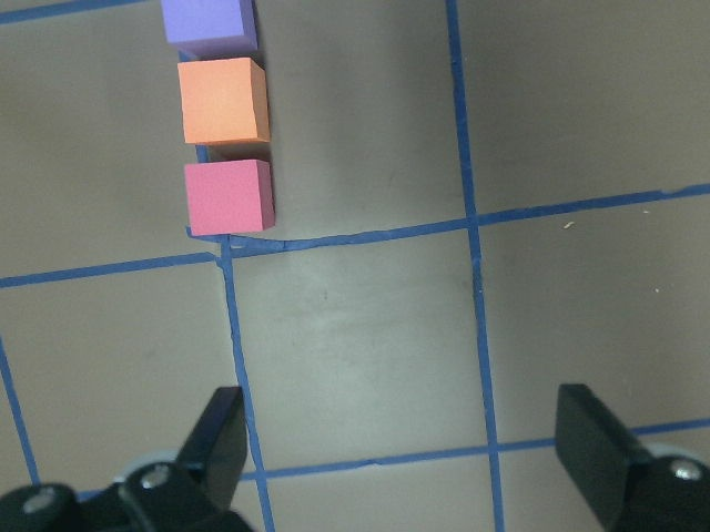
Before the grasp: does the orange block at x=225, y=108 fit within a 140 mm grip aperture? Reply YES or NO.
YES
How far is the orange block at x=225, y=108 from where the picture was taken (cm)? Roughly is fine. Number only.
41
